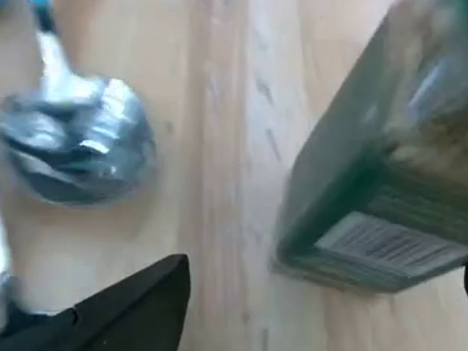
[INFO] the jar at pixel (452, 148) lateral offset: 0.017 meters to the right
